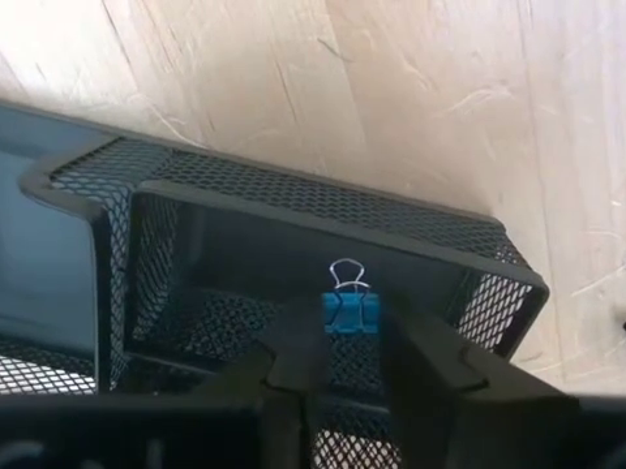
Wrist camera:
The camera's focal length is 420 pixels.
- Judge whether the surface at (493,84) lies more than 20 centimetres away from the camera. Yes or no?
- No
- how much farther is the surface at (614,205) compared to the surface at (408,302)
Measure in centimetres. No need to be exact. Spell it out.
- Four centimetres
- Estimate the distance between the camera and the surface at (442,431). Measure in centimetres. No need to be exact. Spell it out.
- Six centimetres
- Depth estimate for the surface at (491,240), please. Measure in centimetres. No need to be exact. Spell it out.
- Twelve centimetres
- How far is the surface at (215,33) from where the picture was taken, in centimetres? No need to be exact. Spell it out.
- Twelve centimetres
- what's the real distance the surface at (491,240) to the surface at (215,33)
Measure in centimetres. No need to be exact. Spell it out.
- Ten centimetres
- Estimate the camera's range to the surface at (574,272). Measure in centimetres. No need to be exact. Spell it out.
- Fourteen centimetres
- Next, the distance between the surface at (574,272) and the surface at (408,302). Measure in centimetres. No need to be exact. Spell it out.
- Nine centimetres
